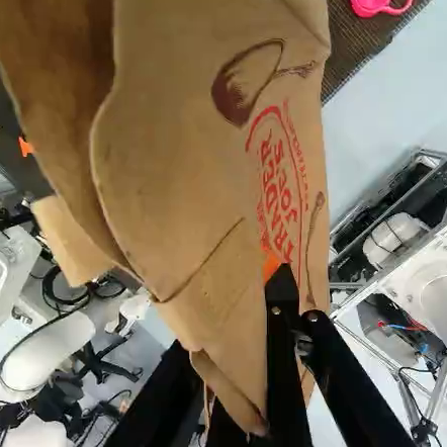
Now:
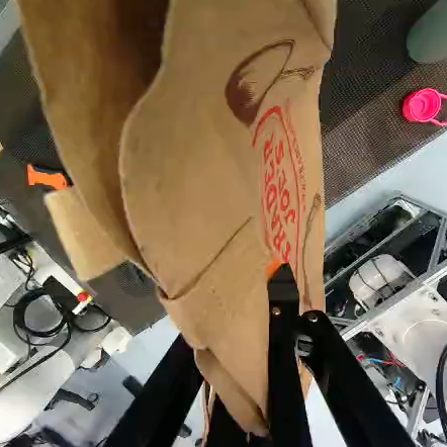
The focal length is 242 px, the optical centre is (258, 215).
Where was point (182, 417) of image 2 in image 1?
on the gripper
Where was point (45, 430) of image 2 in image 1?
[101, 403]
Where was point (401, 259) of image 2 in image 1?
[419, 216]
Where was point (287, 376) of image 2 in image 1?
on the gripper
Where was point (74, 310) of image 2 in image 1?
[92, 281]
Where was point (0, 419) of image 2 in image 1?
[19, 370]
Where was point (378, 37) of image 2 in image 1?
out of view
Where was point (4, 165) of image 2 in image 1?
[6, 143]
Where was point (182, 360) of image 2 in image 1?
on the gripper
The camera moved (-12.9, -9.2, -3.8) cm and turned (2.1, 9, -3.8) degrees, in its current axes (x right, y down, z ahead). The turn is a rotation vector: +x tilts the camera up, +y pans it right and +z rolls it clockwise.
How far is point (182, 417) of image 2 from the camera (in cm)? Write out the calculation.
Same point in image 1: it moves with the camera, so can't triangulate
Depth by eye ≈ 10.2 cm
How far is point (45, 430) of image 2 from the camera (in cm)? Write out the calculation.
Same point in image 1: (101, 403)
Lens distortion: too large to triangulate
Depth by eye ≈ 186.4 cm
